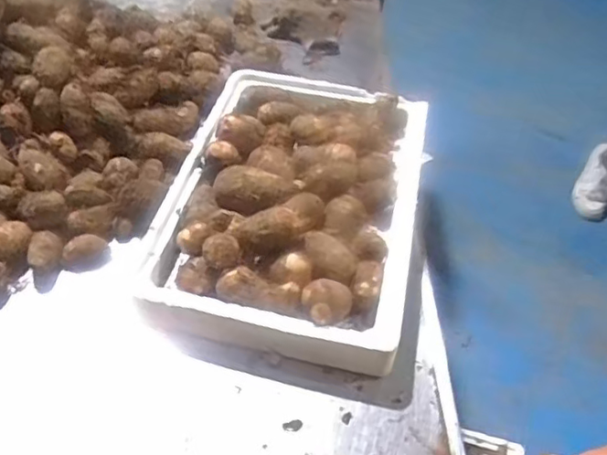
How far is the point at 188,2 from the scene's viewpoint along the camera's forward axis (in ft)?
3.631

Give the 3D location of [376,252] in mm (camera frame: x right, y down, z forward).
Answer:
(81, 28, 683)

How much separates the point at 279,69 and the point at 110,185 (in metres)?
0.351

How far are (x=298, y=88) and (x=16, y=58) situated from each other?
381 mm

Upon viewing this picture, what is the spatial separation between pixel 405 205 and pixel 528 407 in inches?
36.25

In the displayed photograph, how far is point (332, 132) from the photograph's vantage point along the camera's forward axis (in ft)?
2.592

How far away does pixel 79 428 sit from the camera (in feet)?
1.864

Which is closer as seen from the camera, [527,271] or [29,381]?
[29,381]

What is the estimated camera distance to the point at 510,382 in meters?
1.501

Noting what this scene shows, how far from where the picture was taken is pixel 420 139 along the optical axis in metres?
0.856

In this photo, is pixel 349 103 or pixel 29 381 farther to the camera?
pixel 349 103

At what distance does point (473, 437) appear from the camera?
1386 mm

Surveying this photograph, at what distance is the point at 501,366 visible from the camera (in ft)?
5.079

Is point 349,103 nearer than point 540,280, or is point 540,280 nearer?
point 349,103

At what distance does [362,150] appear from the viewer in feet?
2.564

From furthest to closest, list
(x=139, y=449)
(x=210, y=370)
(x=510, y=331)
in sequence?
(x=510, y=331), (x=210, y=370), (x=139, y=449)

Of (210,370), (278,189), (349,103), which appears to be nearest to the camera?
(210,370)

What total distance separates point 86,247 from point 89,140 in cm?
15.9

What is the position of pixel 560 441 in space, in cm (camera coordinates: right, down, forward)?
(58.4, 48.7, 140.8)

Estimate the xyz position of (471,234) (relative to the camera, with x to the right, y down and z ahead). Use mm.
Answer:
(493, 20, 1812)

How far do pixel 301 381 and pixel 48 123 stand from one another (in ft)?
1.474

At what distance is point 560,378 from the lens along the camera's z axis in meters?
1.541

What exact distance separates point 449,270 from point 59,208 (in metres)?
1.272
